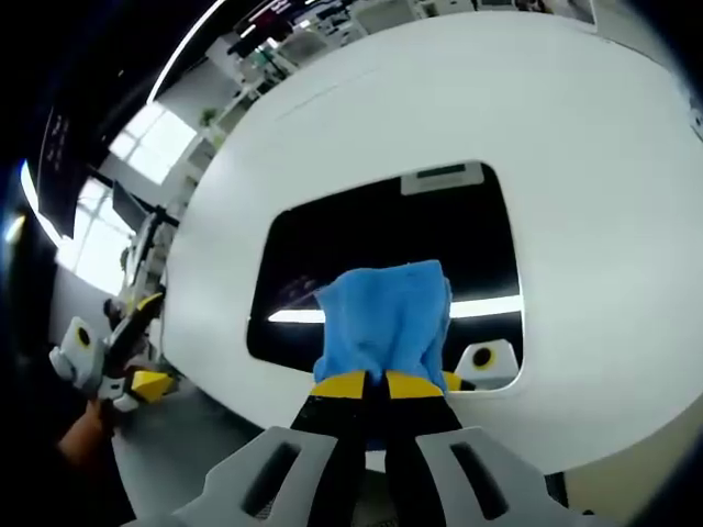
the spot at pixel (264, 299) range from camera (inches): 8.4
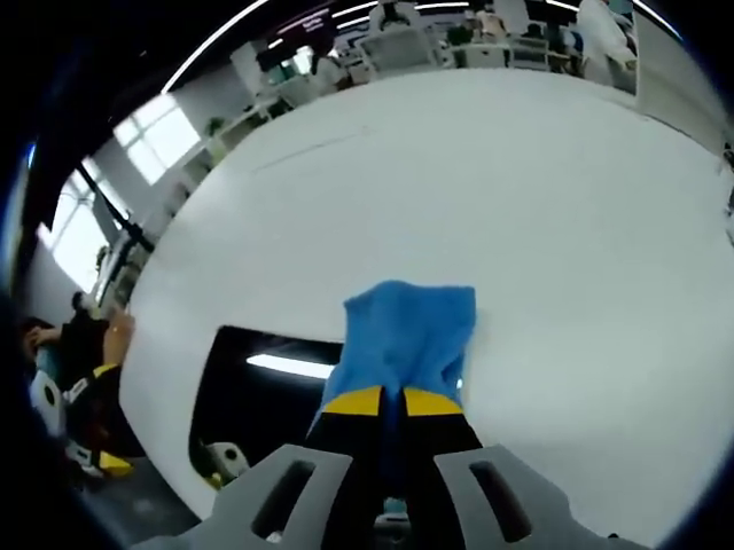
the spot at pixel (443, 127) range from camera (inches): 12.1
